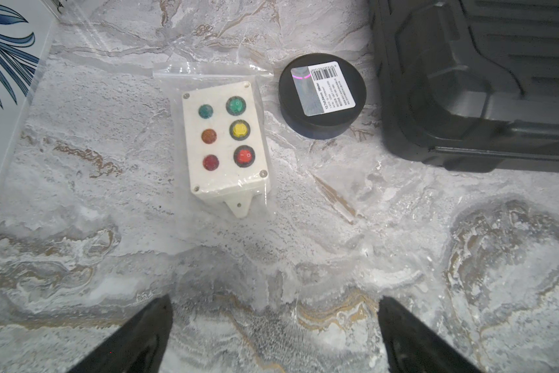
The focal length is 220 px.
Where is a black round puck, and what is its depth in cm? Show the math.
Location: (322, 100)
Endpoints: (279, 96), (365, 96)
Size in pixels = 365 - 279 = 86 px
Actual size ~ 8.0 cm
Distance from the camera = focal length * actual size / size in pixels = 220 * 8.0 / 86 = 20.5 cm
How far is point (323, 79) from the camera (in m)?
0.212
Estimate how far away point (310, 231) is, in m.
0.184
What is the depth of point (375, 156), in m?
0.209
